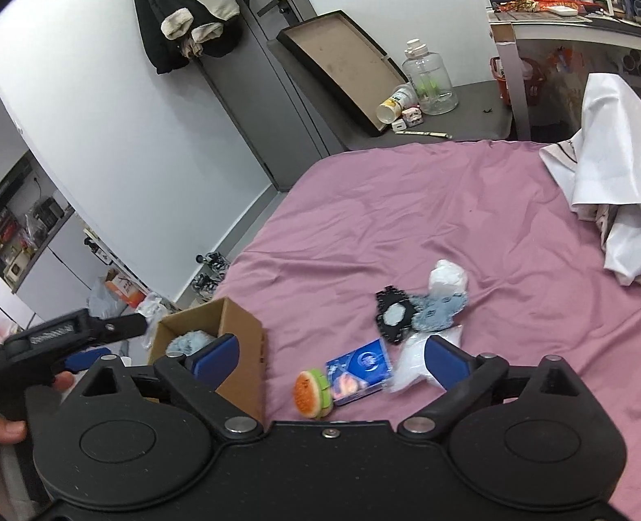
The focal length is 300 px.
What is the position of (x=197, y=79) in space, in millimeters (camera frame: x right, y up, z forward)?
(-659, 959, 1313)

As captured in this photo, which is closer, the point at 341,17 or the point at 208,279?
the point at 341,17

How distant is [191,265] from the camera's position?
1490mm

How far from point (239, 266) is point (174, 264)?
3.366 feet

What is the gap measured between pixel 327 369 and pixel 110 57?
1577 millimetres

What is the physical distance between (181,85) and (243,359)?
1.498 metres

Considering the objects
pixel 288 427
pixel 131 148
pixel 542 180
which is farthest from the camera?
pixel 131 148

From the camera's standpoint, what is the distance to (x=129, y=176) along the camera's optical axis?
1.183 metres

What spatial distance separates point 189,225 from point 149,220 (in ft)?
0.729

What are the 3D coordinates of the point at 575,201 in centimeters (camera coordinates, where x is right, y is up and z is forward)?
(30.5, 7.3, 26.5)

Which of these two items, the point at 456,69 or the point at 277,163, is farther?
the point at 277,163

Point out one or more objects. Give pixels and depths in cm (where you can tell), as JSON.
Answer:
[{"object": "clear plastic bag", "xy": [416, 358]}, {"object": "black-and-white plush", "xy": [392, 315], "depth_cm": 33.3}, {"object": "burger plush", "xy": [312, 393], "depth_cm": 29.7}, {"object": "white wad", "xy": [449, 277], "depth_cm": 31.9}, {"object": "blue tissue pack", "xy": [361, 368], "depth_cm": 30.5}, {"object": "blue-grey plush", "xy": [439, 313], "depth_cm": 28.5}]

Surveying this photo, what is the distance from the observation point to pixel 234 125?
1551 mm

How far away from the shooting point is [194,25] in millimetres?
846

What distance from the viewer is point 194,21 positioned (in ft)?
2.732

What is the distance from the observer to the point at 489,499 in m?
0.032

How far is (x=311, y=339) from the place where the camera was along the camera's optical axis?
0.392 metres

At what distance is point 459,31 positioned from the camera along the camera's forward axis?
0.678 m
